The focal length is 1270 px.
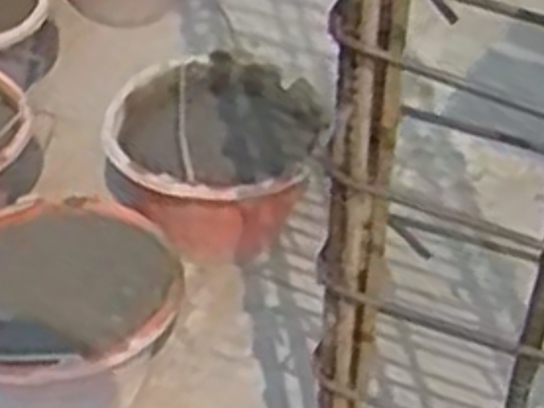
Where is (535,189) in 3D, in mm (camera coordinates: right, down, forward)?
(321, -18, 1560)

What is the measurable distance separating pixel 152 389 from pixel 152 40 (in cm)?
62.5

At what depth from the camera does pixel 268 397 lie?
134.3 centimetres

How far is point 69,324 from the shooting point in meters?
1.222

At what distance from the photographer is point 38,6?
1.608 meters

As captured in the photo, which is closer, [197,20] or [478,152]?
[478,152]

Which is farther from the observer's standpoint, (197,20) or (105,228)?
(197,20)

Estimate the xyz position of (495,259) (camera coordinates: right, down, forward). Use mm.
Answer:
(248, 62, 1412)

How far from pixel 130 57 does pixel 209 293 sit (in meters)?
0.485

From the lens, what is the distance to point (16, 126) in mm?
1421

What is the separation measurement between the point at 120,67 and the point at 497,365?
0.736 meters

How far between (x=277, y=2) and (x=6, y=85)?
0.521 meters

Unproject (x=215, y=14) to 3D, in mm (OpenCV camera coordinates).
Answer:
(-81, -269, 1816)

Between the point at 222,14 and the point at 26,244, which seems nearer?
the point at 26,244

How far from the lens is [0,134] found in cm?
141.6

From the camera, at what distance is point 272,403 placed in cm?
133.6

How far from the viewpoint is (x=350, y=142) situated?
2.713ft

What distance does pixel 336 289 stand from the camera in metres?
0.903

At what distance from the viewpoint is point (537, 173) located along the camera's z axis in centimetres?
154.6

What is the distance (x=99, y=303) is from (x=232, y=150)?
286 mm

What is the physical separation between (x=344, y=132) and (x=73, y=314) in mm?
498

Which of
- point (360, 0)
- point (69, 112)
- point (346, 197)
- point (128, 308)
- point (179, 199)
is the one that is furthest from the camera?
point (69, 112)

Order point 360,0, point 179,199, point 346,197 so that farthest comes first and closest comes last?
point 179,199, point 346,197, point 360,0
